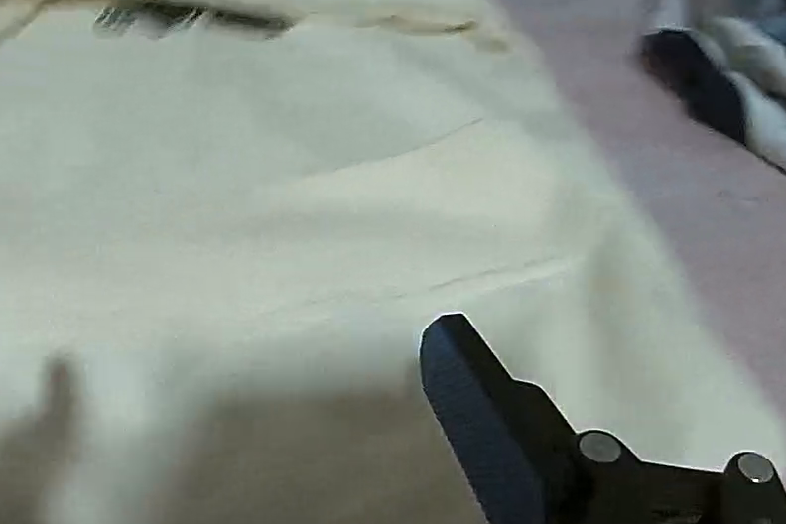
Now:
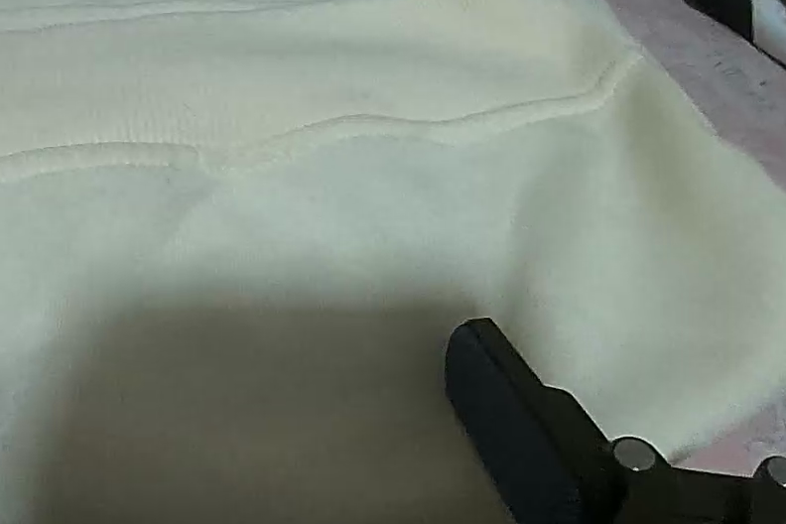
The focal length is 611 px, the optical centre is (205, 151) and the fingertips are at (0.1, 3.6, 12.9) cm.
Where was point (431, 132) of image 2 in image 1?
[406, 302]
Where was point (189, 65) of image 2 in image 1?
[185, 251]
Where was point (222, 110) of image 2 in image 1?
[216, 289]
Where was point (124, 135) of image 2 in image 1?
[126, 309]
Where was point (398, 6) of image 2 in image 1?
[388, 175]
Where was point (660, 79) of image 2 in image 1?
[630, 235]
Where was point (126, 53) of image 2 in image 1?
[131, 236]
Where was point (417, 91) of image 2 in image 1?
[397, 262]
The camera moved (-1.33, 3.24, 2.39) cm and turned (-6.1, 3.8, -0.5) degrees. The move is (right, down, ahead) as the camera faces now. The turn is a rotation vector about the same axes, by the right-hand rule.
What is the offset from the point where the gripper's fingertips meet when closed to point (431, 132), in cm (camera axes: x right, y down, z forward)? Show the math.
In image 1: (406, 302)
Lens distortion: too large to triangulate
Depth by eye ≈ 14.5 cm
Right of the camera ≈ 5.6 cm
Down from the camera ≈ -0.5 cm
From the fingertips = (right, down, depth) - fingertips = (5.6, -0.5, 14.5) - (0.1, 3.6, 12.9) = (5.5, -4.1, 1.6) cm
Between the fingers? no
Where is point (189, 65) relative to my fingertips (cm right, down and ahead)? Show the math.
In image 1: (185, 251)
Lens distortion: small
Corrected for the turn = (185, 251) rotated by (6.1, -3.8, 0.5) degrees = (144, 185)
Disparity in y = 185 - 65 = 120 px
Pixels from centre = 185 - 151 = 34 px
Depth = (focal length · move down - pixels from centre · move ahead) / disparity = (611 · 3.24 - 34 · 2.39) / 120 = (1979.64 - 81.26) / 120 = 1898.38 / 120 = 15.8 cm
Right of the camera = (x - centre x) · depth / focal length = (189 - 205) · 15.8 / 611 = -0.4 cm
Down from the camera = (y - centre y) · depth / focal length = (65 - 151) · 15.8 / 611 = -2.2 cm
From the fingertips = (right, down, depth) - fingertips = (-0.4, -2.2, 15.8) - (0.1, 3.6, 12.9) = (-0.5, -5.8, 2.9) cm
Between the fingers? no
